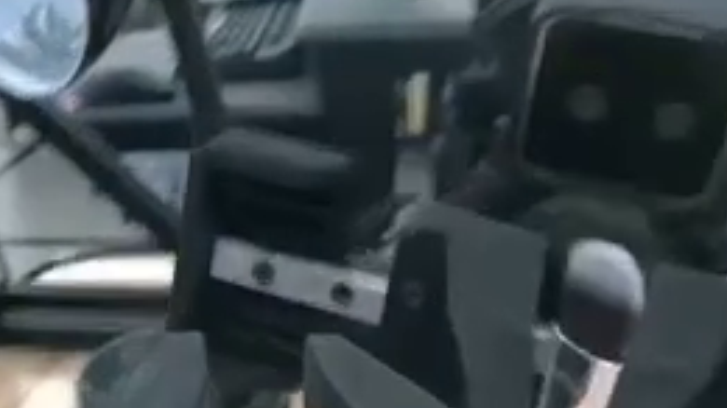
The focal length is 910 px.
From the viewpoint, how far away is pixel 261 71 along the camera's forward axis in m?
1.11

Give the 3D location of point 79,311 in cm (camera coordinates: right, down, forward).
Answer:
(-20.4, 7.8, 63.1)

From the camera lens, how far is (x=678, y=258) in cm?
21.8

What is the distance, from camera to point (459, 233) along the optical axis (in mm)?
199

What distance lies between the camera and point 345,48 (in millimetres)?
1034

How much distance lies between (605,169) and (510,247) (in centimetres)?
4.2

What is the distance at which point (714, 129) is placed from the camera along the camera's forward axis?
0.22 meters

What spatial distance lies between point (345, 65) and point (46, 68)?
642 millimetres

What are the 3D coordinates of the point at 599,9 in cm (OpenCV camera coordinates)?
(4.9, -4.1, 20.8)

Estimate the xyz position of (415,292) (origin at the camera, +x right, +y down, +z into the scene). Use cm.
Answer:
(1.0, 1.9, 20.2)

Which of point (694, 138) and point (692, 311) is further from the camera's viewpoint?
point (694, 138)

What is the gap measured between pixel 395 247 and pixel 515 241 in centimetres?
3.4

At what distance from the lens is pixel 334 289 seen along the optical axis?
22.8 cm

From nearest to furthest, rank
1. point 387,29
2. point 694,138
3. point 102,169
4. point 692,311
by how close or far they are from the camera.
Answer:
1. point 692,311
2. point 694,138
3. point 102,169
4. point 387,29

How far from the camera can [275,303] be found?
0.23m

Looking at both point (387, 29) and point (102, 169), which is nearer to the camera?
point (102, 169)

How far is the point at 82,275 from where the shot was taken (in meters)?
0.69

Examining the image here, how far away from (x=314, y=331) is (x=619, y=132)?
8.5 cm

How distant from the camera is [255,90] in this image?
3.591ft

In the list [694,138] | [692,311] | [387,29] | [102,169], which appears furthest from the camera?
[387,29]

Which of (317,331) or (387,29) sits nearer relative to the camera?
(317,331)

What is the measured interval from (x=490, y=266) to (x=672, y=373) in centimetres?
3.8

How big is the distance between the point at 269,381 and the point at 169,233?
356 millimetres
